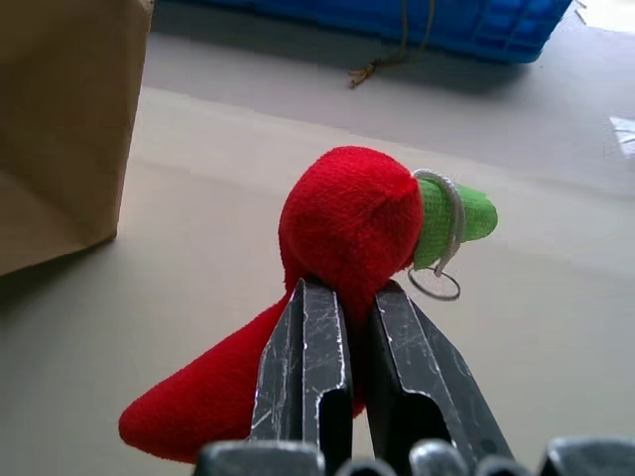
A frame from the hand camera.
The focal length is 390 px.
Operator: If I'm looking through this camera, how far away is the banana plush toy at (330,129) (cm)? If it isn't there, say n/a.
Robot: n/a
Operator: how far is the spot at (475,42) from the spot at (551,161) in real life
Use cm.
Robot: 11.0
Operator: Which has the lower depth value, the red chili plush toy at (337,249) or the spot at (602,18)? If it isn't there, say n/a.
Robot: red chili plush toy at (337,249)
